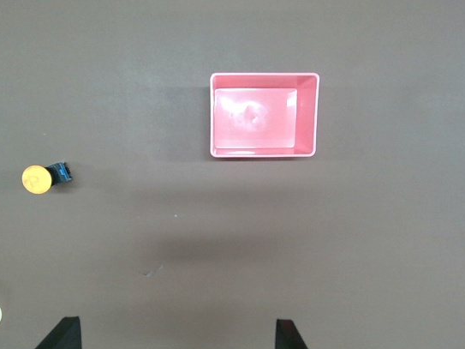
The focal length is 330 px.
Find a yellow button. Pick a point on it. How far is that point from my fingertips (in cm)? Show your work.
Where the fingertips would meet: at (181, 327), depth ≈ 16.4 cm
Yellow button: at (36, 179), depth ≈ 44.3 cm
Forward = object depth - fingertip depth = 44.3 - 16.4 = 27.9 cm
Right of the fingertips ≈ -21.4 cm
Down from the fingertips ≈ -9.7 cm
Straight-line distance = √(forward² + right² + down²) = √(27.9² + (-21.4)² + (-9.7)²) = 36.5 cm
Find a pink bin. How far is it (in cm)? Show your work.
Position in the image: (263, 111)
Edge pixels: (211, 115), (316, 115)
Apparent size = 316 - 211 = 105 px
True size ≈ 15.4 cm
Distance = focal length × true size / apparent size = 330 × 15.4 / 105 = 48.4 cm
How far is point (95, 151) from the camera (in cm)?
51.5
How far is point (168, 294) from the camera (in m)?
0.564
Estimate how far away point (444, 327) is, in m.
0.593
